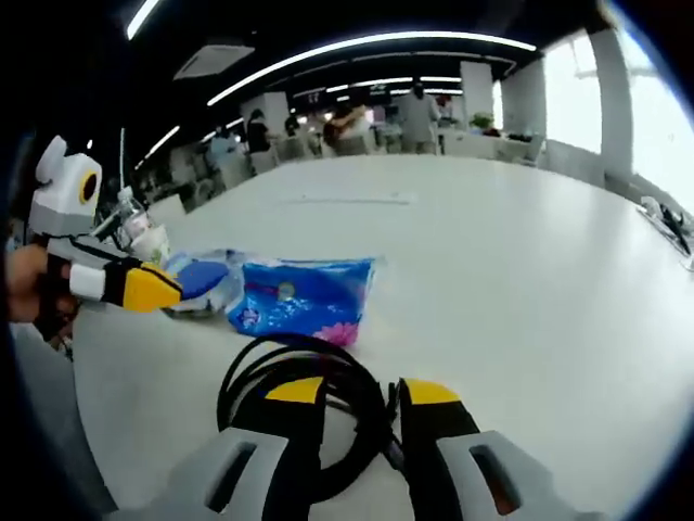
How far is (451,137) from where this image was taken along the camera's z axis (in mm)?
2406

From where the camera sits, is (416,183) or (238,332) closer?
(238,332)

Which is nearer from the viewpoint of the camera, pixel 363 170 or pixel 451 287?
pixel 451 287

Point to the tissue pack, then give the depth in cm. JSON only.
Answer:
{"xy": [298, 299], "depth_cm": 19.2}

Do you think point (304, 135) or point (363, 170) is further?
point (304, 135)

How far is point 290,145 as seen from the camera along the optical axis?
2.436 m

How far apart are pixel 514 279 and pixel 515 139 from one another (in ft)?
11.011

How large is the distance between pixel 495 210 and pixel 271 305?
14.58 inches

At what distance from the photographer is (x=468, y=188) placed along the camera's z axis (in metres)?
0.436

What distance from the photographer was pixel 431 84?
3.765 meters

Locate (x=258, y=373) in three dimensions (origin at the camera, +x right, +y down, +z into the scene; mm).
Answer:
(-72, 74, 142)

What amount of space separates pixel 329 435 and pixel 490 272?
0.207 metres

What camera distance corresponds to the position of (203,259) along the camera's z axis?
29.4 cm

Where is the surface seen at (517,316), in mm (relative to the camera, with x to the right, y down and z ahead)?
(137, 39, 160)

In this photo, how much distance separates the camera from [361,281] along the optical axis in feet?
0.600

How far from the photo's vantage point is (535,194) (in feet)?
1.320

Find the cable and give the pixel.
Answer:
(293, 369)

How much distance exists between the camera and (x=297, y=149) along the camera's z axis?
245.0cm

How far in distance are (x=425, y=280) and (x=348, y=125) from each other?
2.248 metres
